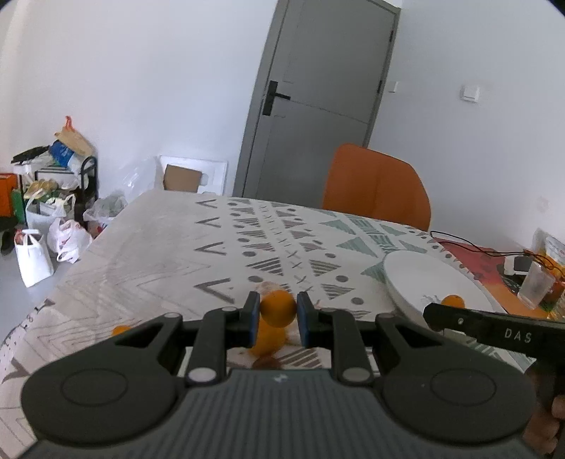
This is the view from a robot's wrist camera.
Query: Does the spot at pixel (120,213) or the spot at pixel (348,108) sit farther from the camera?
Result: spot at pixel (348,108)
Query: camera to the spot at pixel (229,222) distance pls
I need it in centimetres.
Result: 43.9
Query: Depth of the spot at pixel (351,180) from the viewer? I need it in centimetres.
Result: 83.8
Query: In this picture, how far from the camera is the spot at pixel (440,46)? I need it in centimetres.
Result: 100.6
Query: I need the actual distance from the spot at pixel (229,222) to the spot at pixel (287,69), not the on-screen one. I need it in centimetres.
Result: 145.9
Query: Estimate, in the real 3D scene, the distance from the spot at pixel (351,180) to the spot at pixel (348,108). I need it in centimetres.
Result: 109.8
